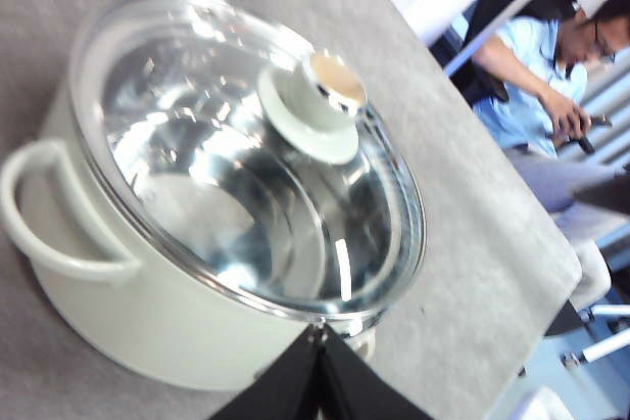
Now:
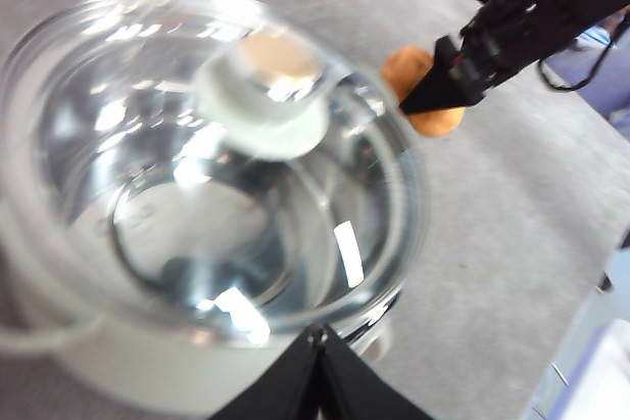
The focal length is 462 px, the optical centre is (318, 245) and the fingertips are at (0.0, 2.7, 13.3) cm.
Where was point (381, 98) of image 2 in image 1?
[390, 141]
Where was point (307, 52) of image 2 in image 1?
[357, 78]
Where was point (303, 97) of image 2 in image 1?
[352, 114]
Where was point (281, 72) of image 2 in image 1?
[334, 89]
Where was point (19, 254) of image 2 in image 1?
[70, 183]
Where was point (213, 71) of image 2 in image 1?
[273, 77]
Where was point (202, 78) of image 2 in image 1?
[263, 80]
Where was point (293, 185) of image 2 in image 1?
[293, 201]
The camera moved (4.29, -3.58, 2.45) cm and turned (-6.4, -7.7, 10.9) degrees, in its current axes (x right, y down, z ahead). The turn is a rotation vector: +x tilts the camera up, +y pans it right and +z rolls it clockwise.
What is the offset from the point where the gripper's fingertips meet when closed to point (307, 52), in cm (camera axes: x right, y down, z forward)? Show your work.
In image 1: (357, 78)
Lens distortion: small
With the camera's turn undone = (357, 78) rotated by (6.4, 7.7, -10.9) degrees = (384, 3)
Disparity in x = 384 − 307 = 77 px
Pixels from centre = 384 − 318 = 66 px
Depth = (focal length × move right − pixels from centre × move ahead) ÷ disparity = (462 × 4.29 − 66 × 2.45) ÷ 77 = (1981.98 − 161.7) ÷ 77 = 1820.28 ÷ 77 = 23.6 cm
Right of the camera = (x − centre x) × depth ÷ focal length = (307 − 318) × 23.6 ÷ 462 = -0.6 cm
Down from the camera = (y − centre y) × depth ÷ focal length = (52 − 245) × 23.6 ÷ 462 = -9.9 cm
From the fingertips = (right, down, depth) − fingertips = (-0.6, -9.9, 23.6) − (0.0, 2.7, 13.3) = (-0.6, -12.6, 10.3) cm
Between the fingers? no
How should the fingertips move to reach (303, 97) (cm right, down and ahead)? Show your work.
In image 1: (352, 114)
Lens distortion: small
With the camera's turn undone = (352, 114) rotated by (6.4, 7.7, -10.9) degrees = (386, 43)
Disparity in x = 386 − 303 = 83 px
Pixels from centre = 386 − 318 = 68 px
Depth = (focal length × move right − pixels from centre × move ahead) ÷ disparity = (462 × 4.29 − 68 × 2.45) ÷ 83 = (1981.98 − 166.6) ÷ 83 = 1815.38 ÷ 83 = 21.9 cm
Right of the camera = (x − centre x) × depth ÷ focal length = (303 − 318) × 21.9 ÷ 462 = -0.7 cm
Down from the camera = (y − centre y) × depth ÷ focal length = (97 − 245) × 21.9 ÷ 462 = -7.0 cm
From the fingertips = (right, down, depth) − fingertips = (-0.7, -7.0, 21.9) − (0.0, 2.7, 13.3) = (-0.7, -9.7, 8.6) cm
Between the fingers? no
